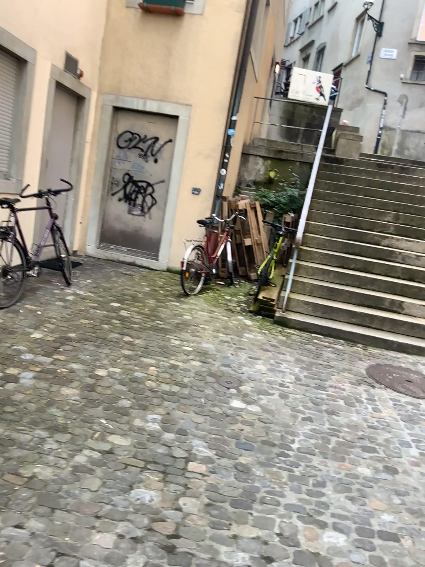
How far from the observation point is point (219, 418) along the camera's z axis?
9.80ft

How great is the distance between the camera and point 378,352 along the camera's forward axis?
4762mm

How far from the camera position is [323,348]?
466 centimetres

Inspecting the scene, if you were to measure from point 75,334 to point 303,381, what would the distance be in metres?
1.91

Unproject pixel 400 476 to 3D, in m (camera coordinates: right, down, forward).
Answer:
(1.07, 1.12, 2.65)

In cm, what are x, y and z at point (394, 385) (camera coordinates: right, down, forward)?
(153, 91, 395)

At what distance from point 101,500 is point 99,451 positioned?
0.37 meters

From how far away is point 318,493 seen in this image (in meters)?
2.39

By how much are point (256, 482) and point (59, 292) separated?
3.22 m

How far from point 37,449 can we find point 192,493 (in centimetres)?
83

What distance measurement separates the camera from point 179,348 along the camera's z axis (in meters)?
4.03

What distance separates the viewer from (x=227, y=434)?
2822 millimetres

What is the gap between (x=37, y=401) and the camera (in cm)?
286

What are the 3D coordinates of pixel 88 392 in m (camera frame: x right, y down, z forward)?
(-0.80, 0.74, 3.06)

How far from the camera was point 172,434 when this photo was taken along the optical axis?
2729mm

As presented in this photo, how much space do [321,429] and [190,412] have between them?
2.80ft

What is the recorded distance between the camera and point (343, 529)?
2.17 meters

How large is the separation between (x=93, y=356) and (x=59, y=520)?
1673 millimetres
